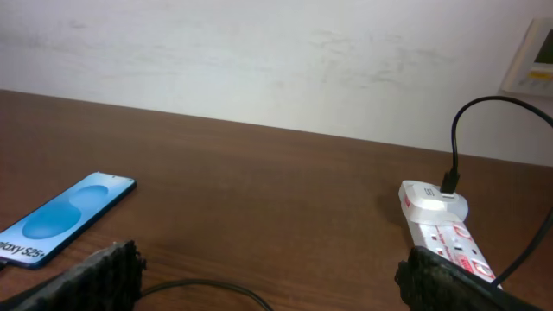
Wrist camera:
Operator: left or right to line up w/ the phone?
A: right
B: left
Robot: B
Operator: Let me know the depth of the phone.
A: 29.9 cm
B: 13.7 cm
Robot: A
